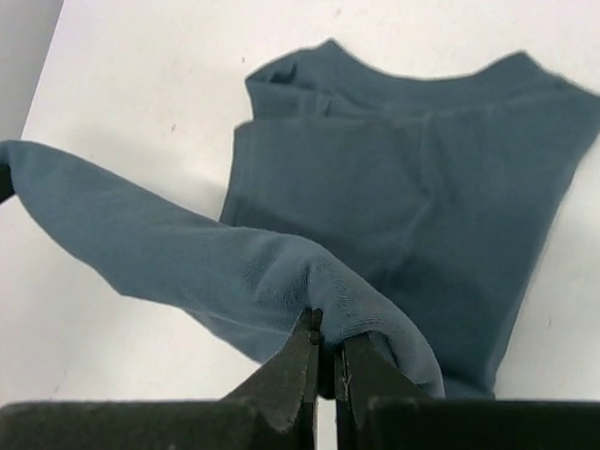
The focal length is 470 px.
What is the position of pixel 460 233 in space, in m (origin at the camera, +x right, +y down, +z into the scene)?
(0.096, 0.006, 0.279)

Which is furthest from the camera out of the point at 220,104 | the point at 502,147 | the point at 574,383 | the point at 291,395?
the point at 220,104

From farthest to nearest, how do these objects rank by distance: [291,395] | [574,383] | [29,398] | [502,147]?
[29,398] → [502,147] → [574,383] → [291,395]

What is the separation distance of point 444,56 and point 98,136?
391mm

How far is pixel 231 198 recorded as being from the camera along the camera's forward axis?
400 mm

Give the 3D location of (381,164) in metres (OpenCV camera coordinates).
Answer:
(0.055, -0.040, 0.320)

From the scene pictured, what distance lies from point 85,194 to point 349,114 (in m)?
0.19

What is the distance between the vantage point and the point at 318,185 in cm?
34.8

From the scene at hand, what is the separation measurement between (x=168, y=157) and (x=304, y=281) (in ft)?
1.14

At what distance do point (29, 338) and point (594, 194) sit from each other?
0.58 m

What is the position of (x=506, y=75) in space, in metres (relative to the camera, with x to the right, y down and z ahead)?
(0.125, -0.090, 0.283)

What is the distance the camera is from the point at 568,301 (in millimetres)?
245

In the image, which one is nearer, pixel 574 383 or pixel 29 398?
pixel 574 383

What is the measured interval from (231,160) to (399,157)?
0.16m

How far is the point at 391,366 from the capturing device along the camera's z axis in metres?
0.10

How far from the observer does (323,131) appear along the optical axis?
0.35 m

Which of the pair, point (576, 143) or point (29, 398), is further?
point (29, 398)

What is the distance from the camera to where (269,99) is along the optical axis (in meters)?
0.39

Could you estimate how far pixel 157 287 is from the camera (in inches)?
8.10

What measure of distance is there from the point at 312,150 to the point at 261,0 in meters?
0.16

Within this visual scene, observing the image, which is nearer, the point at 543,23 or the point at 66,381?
the point at 543,23

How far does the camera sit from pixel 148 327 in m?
0.44

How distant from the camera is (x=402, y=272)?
295mm
